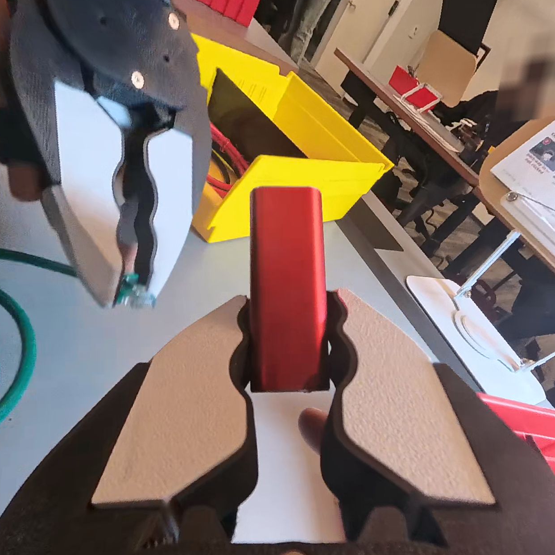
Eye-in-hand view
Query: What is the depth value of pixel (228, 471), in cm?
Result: Roughly 6.5 centimetres.
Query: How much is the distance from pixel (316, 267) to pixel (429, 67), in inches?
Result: Around 92.1 inches, point to point.
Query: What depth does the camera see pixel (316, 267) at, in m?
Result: It's about 0.108 metres away.
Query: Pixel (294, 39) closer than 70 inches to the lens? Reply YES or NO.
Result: NO
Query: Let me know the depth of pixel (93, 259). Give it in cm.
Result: It's 16.6 centimetres away.
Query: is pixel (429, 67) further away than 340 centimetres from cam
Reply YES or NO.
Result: NO
